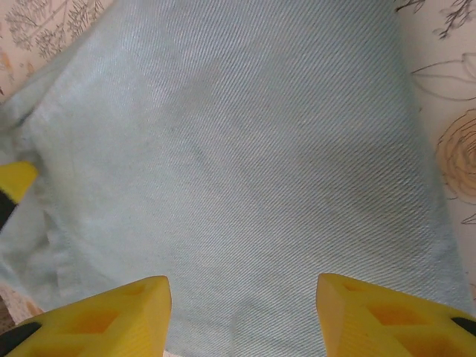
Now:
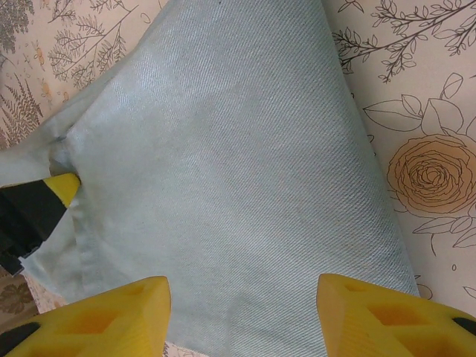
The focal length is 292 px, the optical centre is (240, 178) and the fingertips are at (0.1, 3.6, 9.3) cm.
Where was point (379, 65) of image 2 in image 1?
[436, 16]
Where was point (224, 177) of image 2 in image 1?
[233, 160]
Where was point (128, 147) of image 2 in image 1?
[106, 128]
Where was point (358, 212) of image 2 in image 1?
[413, 201]
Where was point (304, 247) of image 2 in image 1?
[332, 244]
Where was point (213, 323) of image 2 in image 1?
[214, 330]
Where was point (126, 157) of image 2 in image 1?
[105, 140]
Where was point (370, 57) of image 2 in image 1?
[425, 6]
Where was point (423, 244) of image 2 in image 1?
[473, 236]
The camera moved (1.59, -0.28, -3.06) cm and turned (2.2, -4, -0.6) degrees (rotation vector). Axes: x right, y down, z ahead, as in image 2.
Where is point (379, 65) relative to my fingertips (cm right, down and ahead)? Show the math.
In image 1: (436, 16)
Lens distortion: small
Corrected for the turn = (436, 16) rotated by (-2.2, 4, 0.6) degrees = (464, 25)
Parallax in x = 464 − 379 = 85 px
Pixels from centre = 464 − 240 = 224 px
Depth = (focal length × move right − pixels from centre × move ahead) ÷ parallax = (292 × 1.59 − 224 × (-3.06)) ÷ 85 = (464.28 − (-685.44)) ÷ 85 = 1149.72 ÷ 85 = 13.5 cm
Right of the camera = (x − centre x) × depth ÷ focal length = (379 − 240) × 13.5 ÷ 292 = 6.4 cm
Down from the camera = (y − centre y) × depth ÷ focal length = (65 − 178) × 13.5 ÷ 292 = -5.2 cm
From the fingertips = (right, down, depth) − fingertips = (6.4, -5.2, 13.5) − (0.1, 3.6, 9.3) = (6.3, -8.8, 4.2) cm
Between the fingers? no
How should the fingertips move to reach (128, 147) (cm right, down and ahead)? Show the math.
In image 1: (106, 128)
Lens distortion: small
Corrected for the turn = (106, 128) rotated by (-2.2, 4, 0.6) degrees = (131, 139)
Parallax in y = 139 − 147 = -8 px, too small to triangulate
Depth ≈ 23.3 cm
Right of the camera = (x − centre x) × depth ÷ focal length = (128 − 240) × 23.3 ÷ 292 = -8.9 cm
Down from the camera = (y − centre y) × depth ÷ focal length = (147 − 178) × 23.3 ÷ 292 = -2.5 cm
From the fingertips = (right, down, depth) − fingertips = (-8.9, -2.5, 23.3) − (0.1, 3.6, 9.3) = (-9.0, -6.1, 14.0) cm
Between the fingers? no
